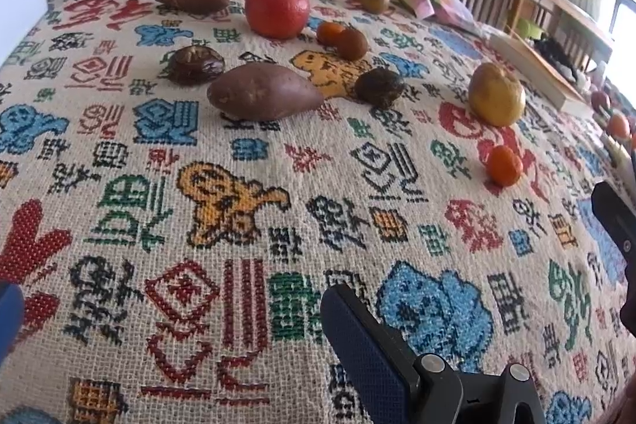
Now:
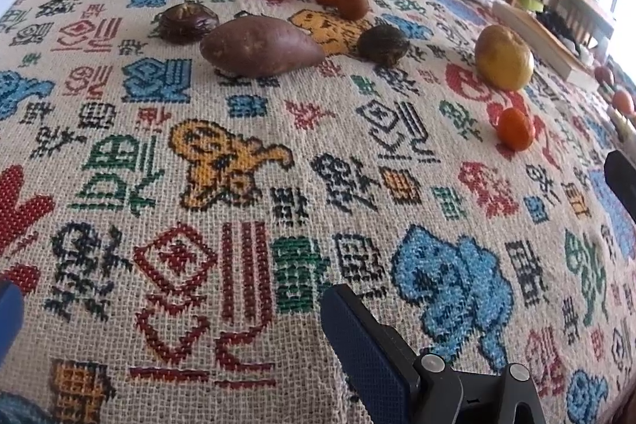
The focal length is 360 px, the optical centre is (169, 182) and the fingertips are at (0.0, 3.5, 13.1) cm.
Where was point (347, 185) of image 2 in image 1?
[339, 225]
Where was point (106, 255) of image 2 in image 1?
[120, 286]
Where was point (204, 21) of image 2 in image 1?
[211, 64]
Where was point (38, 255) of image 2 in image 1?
[57, 284]
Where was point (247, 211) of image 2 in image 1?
[247, 249]
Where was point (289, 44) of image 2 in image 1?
[290, 91]
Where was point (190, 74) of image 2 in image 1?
[197, 117]
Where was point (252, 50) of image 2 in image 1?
[255, 98]
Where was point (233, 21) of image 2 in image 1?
[239, 68]
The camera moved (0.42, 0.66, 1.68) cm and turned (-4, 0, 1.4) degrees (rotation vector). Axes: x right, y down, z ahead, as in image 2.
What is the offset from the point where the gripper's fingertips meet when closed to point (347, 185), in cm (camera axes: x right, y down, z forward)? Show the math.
Same point in image 1: (339, 225)
Lens distortion: too large to triangulate
Estimated depth ≈ 15.5 cm
Right of the camera ≈ 8.4 cm
Down from the camera ≈ 0.2 cm
From the fingertips = (right, down, depth) - fingertips = (8.4, 0.2, 15.5) - (0.0, 3.5, 13.1) = (8.4, -3.3, 2.4) cm
Between the fingers? no
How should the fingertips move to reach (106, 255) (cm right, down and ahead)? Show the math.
Same point in image 1: (120, 286)
Lens distortion: small
Corrected for the turn = (120, 286) rotated by (4, 0, -1.4) degrees = (123, 260)
Parallax in x = 123 - 106 = 17 px
Pixels from centre = 123 - 169 = -46 px
Depth = (focal length × move right - pixels from centre × move ahead) / parallax = (360 × 0.42 - (-46) × 1.68) / 17 = (151.2 - (-77.28)) / 17 = 228.48 / 17 = 13.4 cm
Right of the camera = (x - centre x) × depth / focal length = (106 - 169) × 13.4 / 360 = -2.3 cm
Down from the camera = (y - centre y) × depth / focal length = (255 - 182) × 13.4 / 360 = 2.7 cm
From the fingertips = (right, down, depth) - fingertips = (-2.3, 2.7, 13.4) - (0.0, 3.5, 13.1) = (-2.3, -0.8, 0.3) cm
Between the fingers? maybe
